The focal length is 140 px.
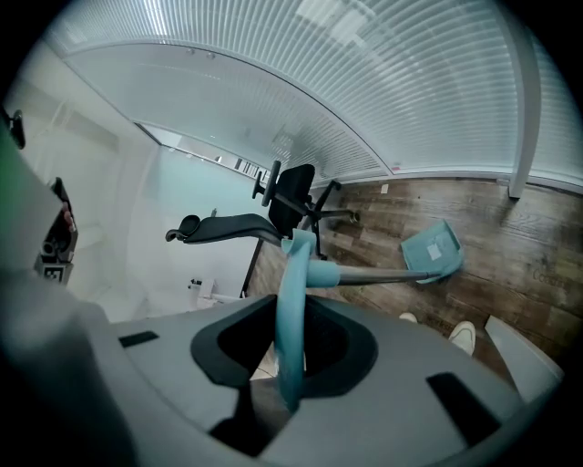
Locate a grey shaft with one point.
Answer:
(363, 274)

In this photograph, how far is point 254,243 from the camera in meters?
2.312

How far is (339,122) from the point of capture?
1.620 feet

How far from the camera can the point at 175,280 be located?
1853mm

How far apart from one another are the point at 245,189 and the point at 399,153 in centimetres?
204.5

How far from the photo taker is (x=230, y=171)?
196.0cm

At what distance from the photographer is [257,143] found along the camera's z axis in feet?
3.071

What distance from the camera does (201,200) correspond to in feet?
6.126

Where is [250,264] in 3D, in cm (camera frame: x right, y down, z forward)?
(-73.2, 63.3, 234.1)

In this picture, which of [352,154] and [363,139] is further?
[352,154]

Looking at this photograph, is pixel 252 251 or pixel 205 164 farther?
pixel 252 251

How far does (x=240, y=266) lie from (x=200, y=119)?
84.59 inches

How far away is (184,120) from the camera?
755mm

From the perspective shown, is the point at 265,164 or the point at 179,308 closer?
the point at 265,164

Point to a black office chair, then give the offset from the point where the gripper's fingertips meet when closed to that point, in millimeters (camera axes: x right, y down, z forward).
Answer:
[293,195], offset (16, -235, 641)

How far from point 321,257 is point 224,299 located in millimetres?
1977

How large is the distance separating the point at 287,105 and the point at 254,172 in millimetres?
2041

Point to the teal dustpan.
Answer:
[433, 252]

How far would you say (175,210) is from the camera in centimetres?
173.5

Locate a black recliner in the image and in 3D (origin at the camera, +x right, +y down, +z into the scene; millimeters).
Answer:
(224, 225), at (-429, -17, 820)

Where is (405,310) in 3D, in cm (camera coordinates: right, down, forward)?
(49.8, 36.0, 44.5)
